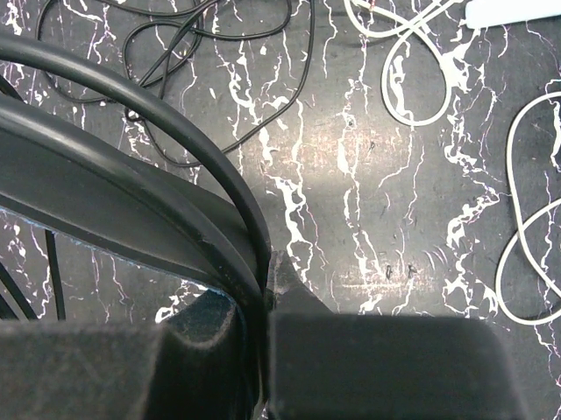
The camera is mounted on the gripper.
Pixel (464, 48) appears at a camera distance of 34.0 centimeters.
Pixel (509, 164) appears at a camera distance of 34.4 centimeters.
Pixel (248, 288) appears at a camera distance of 9.6 centimeters.
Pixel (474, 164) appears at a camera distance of 34.8 centimeters.
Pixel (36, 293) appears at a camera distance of 36.7 centimeters.
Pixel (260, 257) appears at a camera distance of 11.8 centimeters.
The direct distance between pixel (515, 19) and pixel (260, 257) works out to 34.9 centimeters.
